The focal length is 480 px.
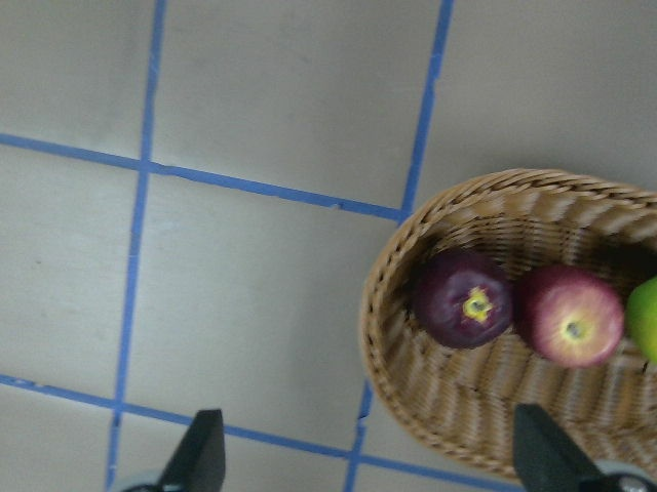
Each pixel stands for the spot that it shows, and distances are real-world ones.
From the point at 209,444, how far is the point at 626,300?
39.3 centimetres

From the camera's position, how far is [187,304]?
0.455 metres

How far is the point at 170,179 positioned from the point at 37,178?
0.129 meters

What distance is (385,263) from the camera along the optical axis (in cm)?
35.5

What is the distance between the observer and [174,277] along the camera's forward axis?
0.451 metres

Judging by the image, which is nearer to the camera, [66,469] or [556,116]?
[556,116]

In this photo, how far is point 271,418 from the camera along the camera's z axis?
0.470m

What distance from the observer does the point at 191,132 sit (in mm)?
425

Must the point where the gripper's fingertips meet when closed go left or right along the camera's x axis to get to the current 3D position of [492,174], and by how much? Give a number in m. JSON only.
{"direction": "right", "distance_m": 0.104}

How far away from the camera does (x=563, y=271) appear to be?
0.363 metres

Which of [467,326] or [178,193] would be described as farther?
[178,193]

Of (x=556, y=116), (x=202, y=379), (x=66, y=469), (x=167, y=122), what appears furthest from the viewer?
(x=66, y=469)

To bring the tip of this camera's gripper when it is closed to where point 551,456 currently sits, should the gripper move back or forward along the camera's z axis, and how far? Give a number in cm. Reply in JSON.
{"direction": "back", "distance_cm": 4.0}

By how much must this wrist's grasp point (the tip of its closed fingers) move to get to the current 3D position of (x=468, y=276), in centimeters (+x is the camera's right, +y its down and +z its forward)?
(8.7, -3.7, 17.9)

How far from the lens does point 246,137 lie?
422 mm

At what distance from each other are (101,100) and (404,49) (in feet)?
0.891

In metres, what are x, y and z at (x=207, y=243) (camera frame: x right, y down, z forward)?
(-0.113, -0.004, 0.442)

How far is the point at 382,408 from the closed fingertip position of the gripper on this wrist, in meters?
0.315

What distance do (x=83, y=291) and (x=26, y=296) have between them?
61mm

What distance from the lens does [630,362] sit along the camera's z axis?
0.411 m

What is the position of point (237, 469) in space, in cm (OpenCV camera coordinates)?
(-9.3, 22.6, 48.3)

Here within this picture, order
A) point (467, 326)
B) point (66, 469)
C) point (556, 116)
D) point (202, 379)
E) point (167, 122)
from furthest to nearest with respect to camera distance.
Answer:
point (66, 469)
point (202, 379)
point (167, 122)
point (556, 116)
point (467, 326)

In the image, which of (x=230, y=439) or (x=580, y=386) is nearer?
(x=580, y=386)

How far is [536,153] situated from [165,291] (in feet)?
1.171

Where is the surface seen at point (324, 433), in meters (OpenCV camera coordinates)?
(-0.005, 0.182, 0.467)

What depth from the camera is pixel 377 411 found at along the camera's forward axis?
0.459 meters

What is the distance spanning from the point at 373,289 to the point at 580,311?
150mm
